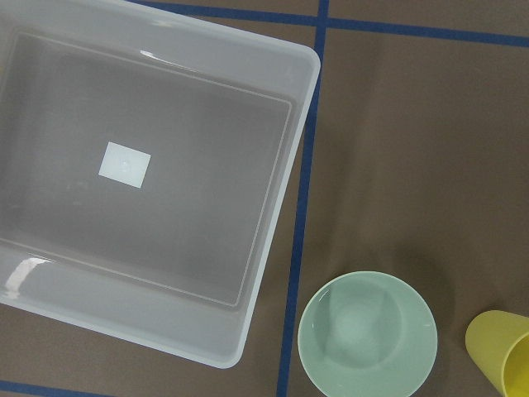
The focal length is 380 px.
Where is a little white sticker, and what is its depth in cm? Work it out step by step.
Position in the image: (124, 165)
Opposite edges: (103, 157), (145, 171)
Apparent span = sqrt((145 - 103)^2 + (171 - 157)^2) = 44 px
Physical span ≈ 4.5 cm
Distance from the camera = focal length * physical span / apparent span = 380 * 4.5 / 44 = 38.9 cm
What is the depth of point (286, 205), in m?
0.378
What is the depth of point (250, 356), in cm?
37.9
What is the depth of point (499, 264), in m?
0.370
